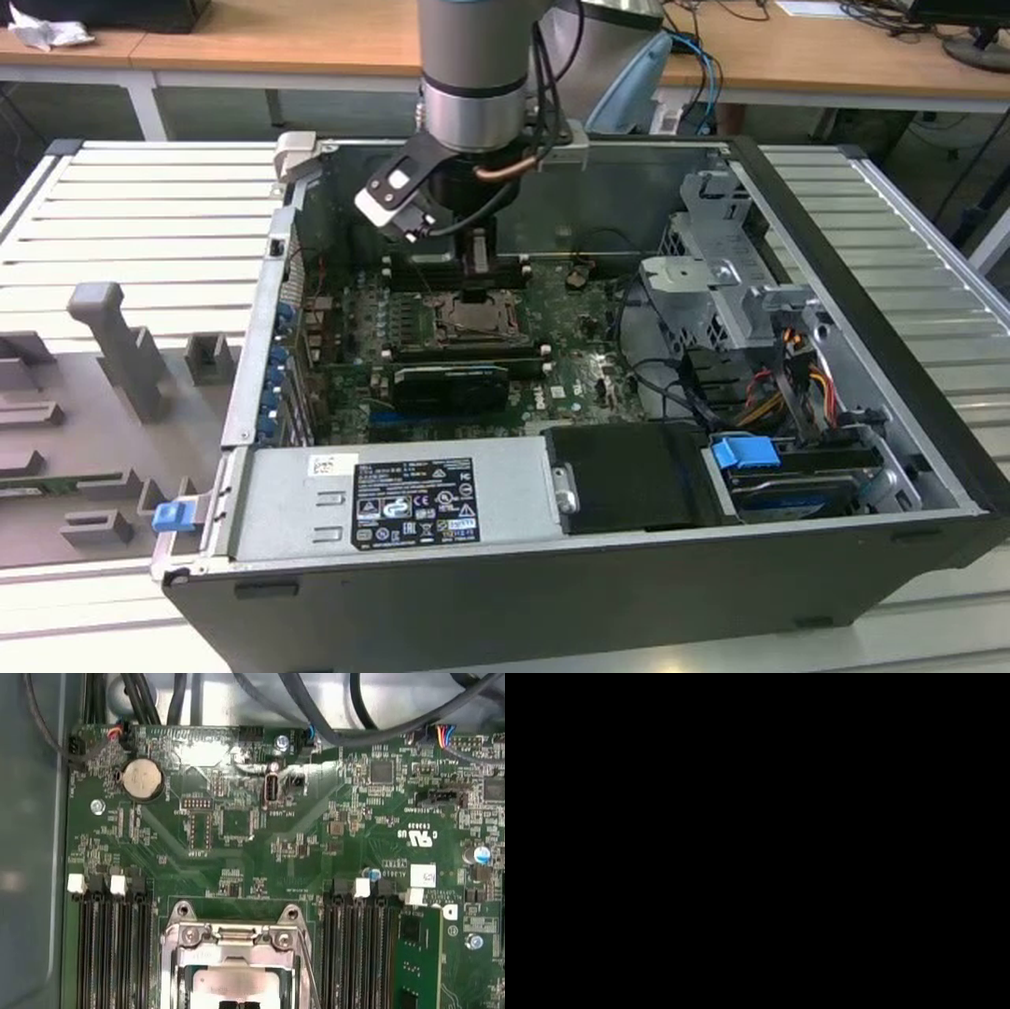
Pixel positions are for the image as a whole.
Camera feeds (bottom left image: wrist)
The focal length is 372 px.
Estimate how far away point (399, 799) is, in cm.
18.9
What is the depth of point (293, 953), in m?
0.18
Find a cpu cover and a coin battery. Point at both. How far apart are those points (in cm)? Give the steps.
Cpu cover: at (230, 939), depth ~ 18.3 cm
Coin battery: at (143, 781), depth ~ 18.6 cm
Gap in the image plane ~ 9.0 cm
Depth gap = 18.6 - 18.3 = 0.3 cm
Total distance = sqrt(gap in the image plane**2 + depth gap**2) = sqrt(9.0**2 + 0.3**2) = 9.0 cm
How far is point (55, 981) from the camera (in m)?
0.19
